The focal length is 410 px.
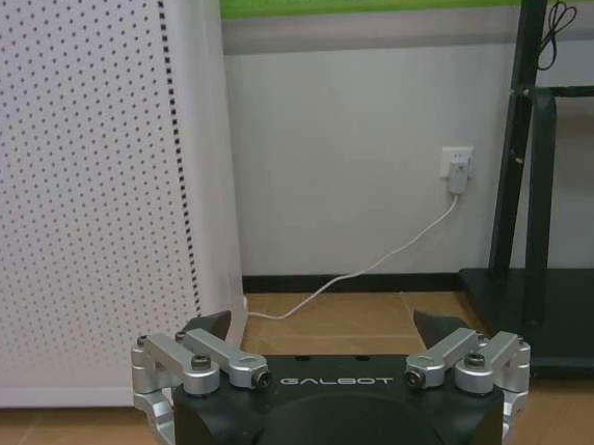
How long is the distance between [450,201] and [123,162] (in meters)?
0.878

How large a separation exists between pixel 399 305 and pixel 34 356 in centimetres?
88.2

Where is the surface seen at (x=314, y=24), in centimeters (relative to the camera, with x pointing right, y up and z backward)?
(4.4, 49.9, -102.4)

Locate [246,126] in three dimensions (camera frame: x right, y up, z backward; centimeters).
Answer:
(-13.6, 26.2, -111.3)

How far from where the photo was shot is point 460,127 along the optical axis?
1.084 meters

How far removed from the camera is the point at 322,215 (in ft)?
3.879

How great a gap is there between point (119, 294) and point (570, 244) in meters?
1.199

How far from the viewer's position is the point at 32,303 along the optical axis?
68.7 cm

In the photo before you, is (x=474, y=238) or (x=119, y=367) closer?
(x=119, y=367)

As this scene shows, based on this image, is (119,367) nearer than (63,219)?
No

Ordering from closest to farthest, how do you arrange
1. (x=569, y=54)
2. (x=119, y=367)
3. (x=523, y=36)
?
(x=119, y=367) < (x=523, y=36) < (x=569, y=54)

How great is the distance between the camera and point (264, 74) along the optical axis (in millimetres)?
1068

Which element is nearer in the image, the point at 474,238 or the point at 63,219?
the point at 63,219

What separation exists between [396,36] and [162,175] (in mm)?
729

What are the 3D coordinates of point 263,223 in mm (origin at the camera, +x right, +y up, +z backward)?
(-97, -3, -1199)

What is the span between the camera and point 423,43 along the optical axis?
1.024 meters

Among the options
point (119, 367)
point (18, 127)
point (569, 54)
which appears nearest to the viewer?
point (18, 127)

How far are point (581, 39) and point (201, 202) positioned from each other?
40.25 inches

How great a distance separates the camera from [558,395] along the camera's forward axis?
801 millimetres

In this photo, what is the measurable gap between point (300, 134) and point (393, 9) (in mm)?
382

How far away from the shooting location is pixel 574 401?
784 millimetres

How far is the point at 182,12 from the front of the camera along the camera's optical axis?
0.565 meters

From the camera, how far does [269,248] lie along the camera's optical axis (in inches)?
48.16
